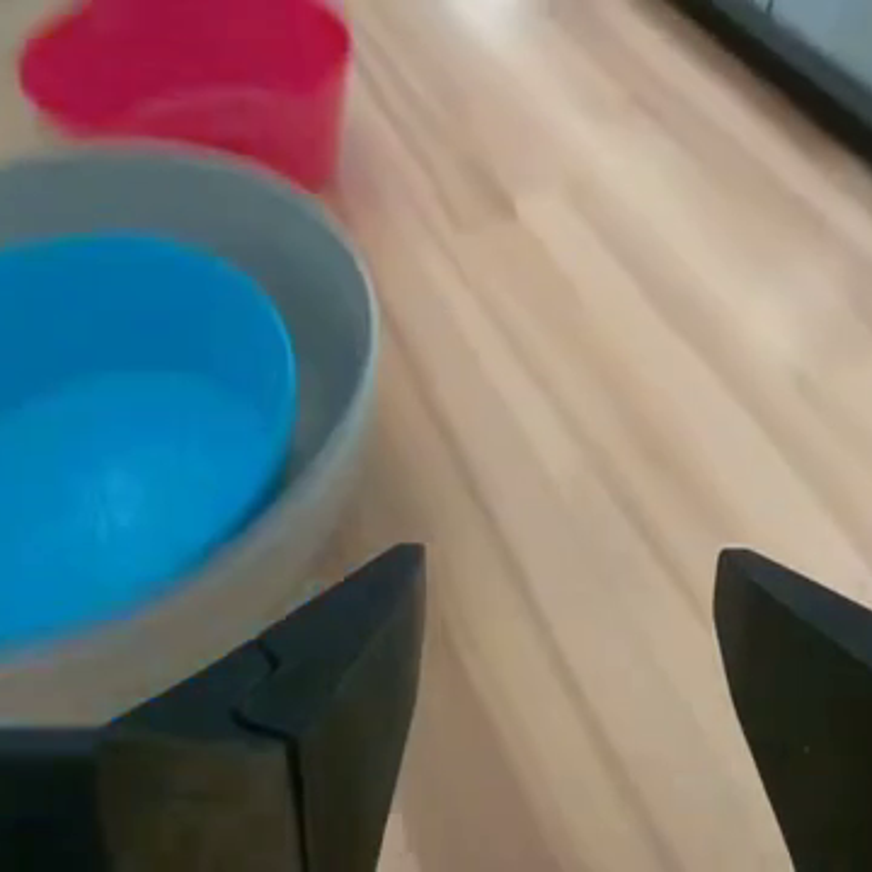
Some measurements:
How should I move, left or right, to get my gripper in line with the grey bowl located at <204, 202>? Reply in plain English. The lateral correction needed for the grey bowl located at <204, 202> is to the left.
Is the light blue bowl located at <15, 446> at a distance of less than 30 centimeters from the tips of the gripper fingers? Yes.
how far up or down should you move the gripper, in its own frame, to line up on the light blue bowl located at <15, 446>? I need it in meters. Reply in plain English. In the end effector's frame, the vertical correction needed to align with the light blue bowl located at <15, 446> is 0.024 meters down.
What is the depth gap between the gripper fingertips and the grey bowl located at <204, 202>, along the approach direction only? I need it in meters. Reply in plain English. Counting only the direction the gripper points, the grey bowl located at <204, 202> is ahead of the jaw tips by 0.143 meters.
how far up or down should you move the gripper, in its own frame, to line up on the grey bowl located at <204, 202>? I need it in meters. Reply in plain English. The up/down offset of the grey bowl located at <204, 202> from the tool axis, in the end effector's frame, is 0.040 meters up.
